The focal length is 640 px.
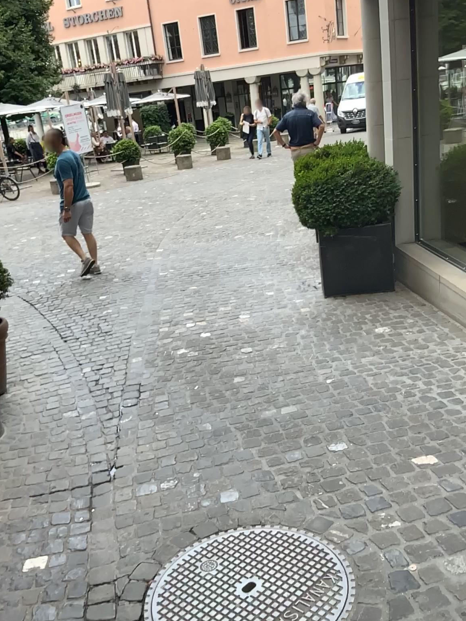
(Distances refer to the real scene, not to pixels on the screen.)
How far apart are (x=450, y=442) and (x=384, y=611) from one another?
1.12 metres

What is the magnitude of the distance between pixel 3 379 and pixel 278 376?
197 centimetres

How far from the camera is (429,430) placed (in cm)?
309

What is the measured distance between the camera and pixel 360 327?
4.67m

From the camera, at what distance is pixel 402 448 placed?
296cm

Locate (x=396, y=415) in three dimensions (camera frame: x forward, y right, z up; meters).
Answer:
(3.29, 0.84, -0.54)

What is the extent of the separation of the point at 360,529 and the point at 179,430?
1357mm

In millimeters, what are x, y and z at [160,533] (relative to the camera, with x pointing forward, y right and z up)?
(2630, -295, -913)

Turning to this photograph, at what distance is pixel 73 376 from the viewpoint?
4.58 m

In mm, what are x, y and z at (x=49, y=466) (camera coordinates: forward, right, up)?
(3315, -944, -804)

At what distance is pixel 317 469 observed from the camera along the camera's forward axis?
2.92m

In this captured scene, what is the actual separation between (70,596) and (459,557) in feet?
4.56

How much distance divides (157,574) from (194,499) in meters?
0.49

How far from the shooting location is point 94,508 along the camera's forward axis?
9.45 feet

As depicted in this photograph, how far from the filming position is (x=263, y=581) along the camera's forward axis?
2255mm

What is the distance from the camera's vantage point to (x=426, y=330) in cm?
445

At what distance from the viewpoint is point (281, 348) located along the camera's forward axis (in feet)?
14.7
